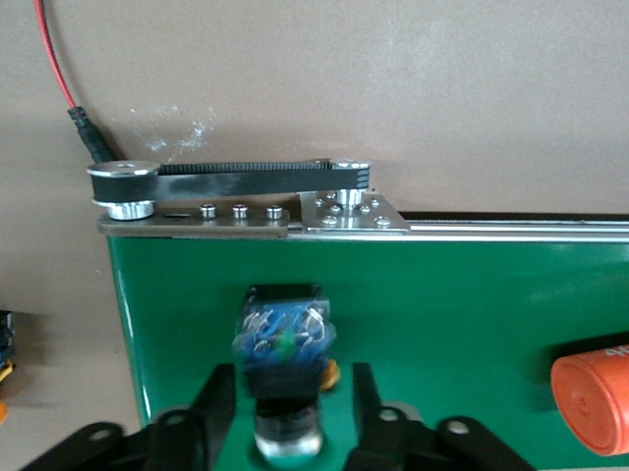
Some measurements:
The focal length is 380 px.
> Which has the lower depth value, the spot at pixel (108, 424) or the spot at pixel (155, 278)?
Of the spot at pixel (108, 424) and the spot at pixel (155, 278), the one in front from the camera's view is the spot at pixel (108, 424).
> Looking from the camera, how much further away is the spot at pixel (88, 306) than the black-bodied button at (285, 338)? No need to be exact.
Depth-wise, the spot at pixel (88, 306) exceeds the black-bodied button at (285, 338) by 0.09 m.
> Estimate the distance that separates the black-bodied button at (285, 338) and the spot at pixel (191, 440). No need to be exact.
As the crow flies, the black-bodied button at (285, 338) to the spot at pixel (191, 440) is 0.06 m.
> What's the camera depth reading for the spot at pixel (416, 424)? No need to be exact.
The camera is separated from the spot at pixel (416, 424) by 0.12 m.
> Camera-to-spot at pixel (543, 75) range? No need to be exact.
The z-distance from the camera to the spot at pixel (543, 75) is 0.22 m.
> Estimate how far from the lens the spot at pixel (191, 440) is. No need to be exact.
The camera is separated from the spot at pixel (191, 440) by 0.10 m.
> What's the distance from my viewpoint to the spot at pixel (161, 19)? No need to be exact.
The image puts the spot at pixel (161, 19) at a depth of 0.19 m.
